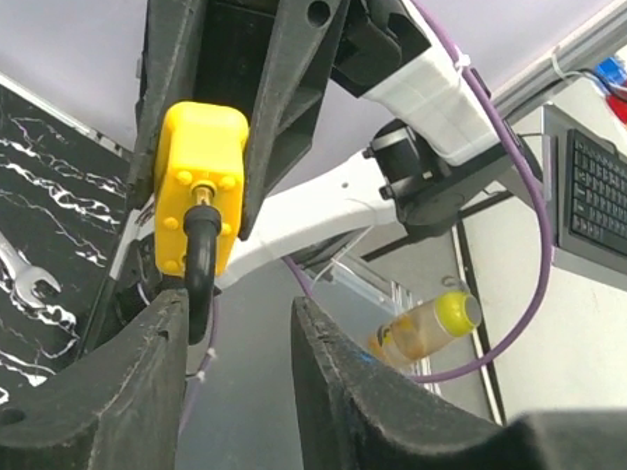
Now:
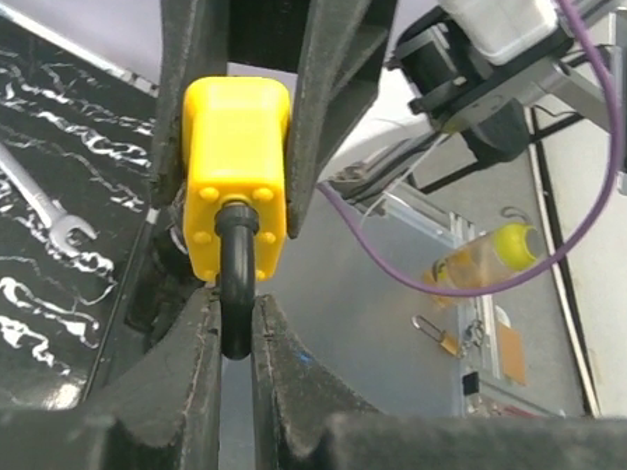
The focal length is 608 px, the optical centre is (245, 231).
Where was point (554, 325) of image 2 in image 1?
[476, 395]
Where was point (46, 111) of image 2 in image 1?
[14, 163]
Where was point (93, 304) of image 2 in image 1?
[55, 357]
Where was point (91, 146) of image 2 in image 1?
[57, 199]
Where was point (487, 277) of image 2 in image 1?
[427, 344]
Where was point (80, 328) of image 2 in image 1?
[41, 381]
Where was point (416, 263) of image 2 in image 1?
[362, 328]
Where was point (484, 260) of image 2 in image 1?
[424, 328]
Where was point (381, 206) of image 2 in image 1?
[329, 272]
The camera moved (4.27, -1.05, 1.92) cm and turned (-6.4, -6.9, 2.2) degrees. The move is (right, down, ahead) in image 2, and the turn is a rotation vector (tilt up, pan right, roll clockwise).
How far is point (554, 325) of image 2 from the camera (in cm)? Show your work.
Same point in image 1: (476, 395)
Lens distortion: small
With the camera's turn undone = (476, 395) rotated by (6.4, 6.9, -2.2) degrees = (563, 320)
Shift in x = 563 - 554 = 9 px, too small to triangulate
Estimated depth ≈ 250.7 cm
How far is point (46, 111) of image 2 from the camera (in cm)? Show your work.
Same point in image 1: (14, 163)
Lens distortion: small
With the camera's turn undone = (14, 163) rotated by (6.4, 6.9, -2.2) degrees = (88, 104)
Shift in x = 88 - 46 = 42 px
Pixels from centre = 88 - 245 = -157 px
Depth = (focal length × move right - pixels from centre × move ahead) / shift = (608 × 4.27 - (-157) × 1.92) / 42 = (2596.16 - (-301.44)) / 42 = 2897.6 / 42 = 69.0 cm
